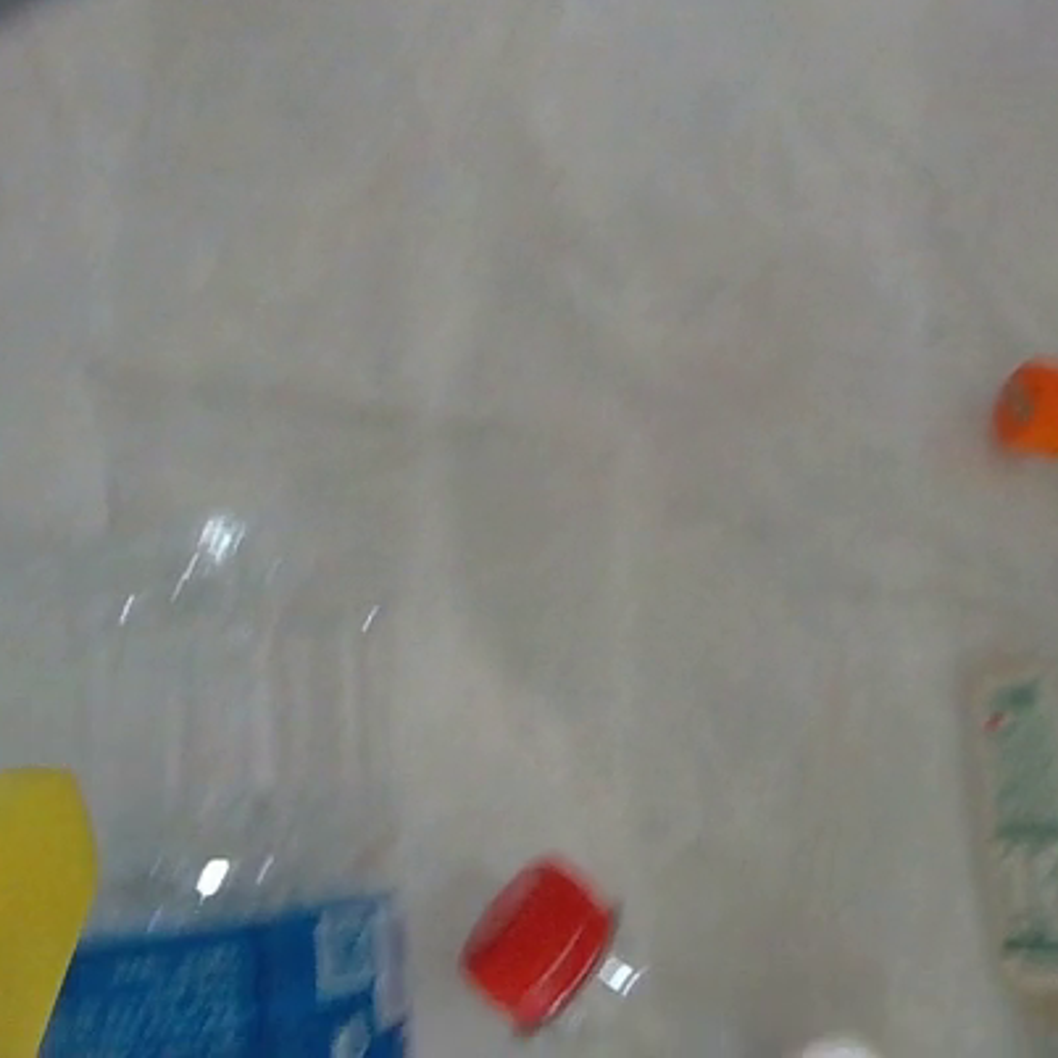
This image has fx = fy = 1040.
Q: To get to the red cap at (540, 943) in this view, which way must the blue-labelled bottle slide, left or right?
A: right
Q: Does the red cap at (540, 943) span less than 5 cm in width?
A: yes
